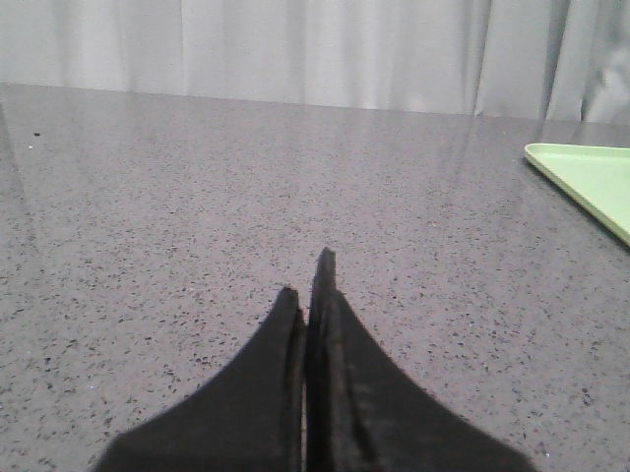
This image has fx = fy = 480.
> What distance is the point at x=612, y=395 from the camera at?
~0.216 meters
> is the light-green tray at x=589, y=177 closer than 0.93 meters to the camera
yes
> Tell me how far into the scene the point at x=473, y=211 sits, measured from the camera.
~0.396 meters
